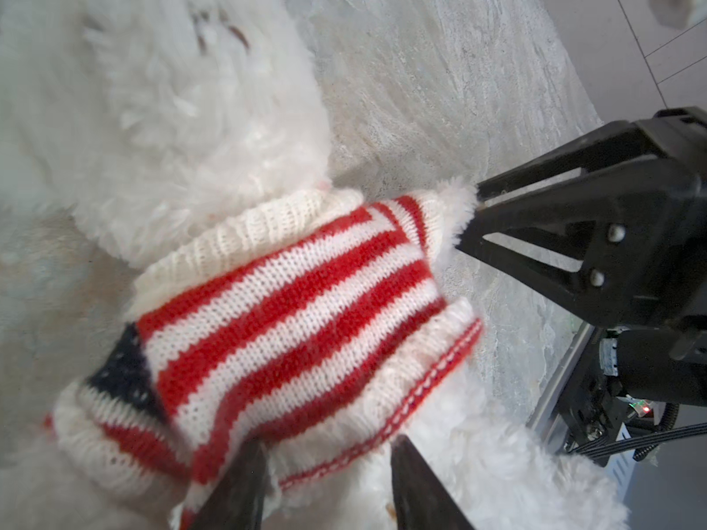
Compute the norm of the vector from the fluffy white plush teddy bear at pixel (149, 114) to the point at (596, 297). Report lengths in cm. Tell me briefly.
Looks like 18.4 cm.
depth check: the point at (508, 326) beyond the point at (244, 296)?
yes
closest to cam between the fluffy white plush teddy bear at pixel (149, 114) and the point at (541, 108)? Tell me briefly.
I'd say the fluffy white plush teddy bear at pixel (149, 114).
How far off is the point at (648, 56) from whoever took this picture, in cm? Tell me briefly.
Estimated at 45.3 cm.
